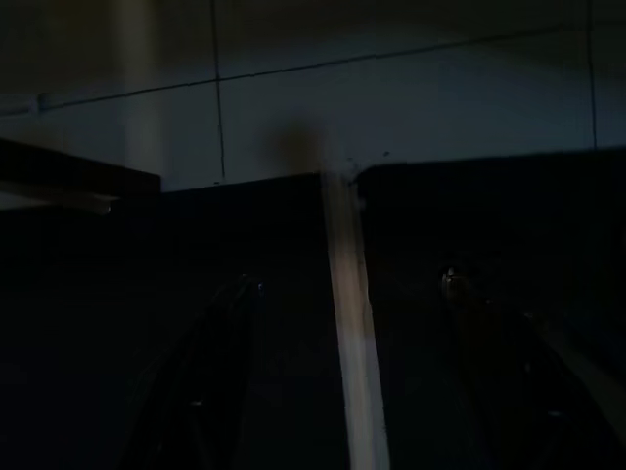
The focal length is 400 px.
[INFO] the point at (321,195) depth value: 654 mm.
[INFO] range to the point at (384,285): 636 mm.
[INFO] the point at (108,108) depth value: 740 mm.
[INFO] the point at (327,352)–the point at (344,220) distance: 221 mm.
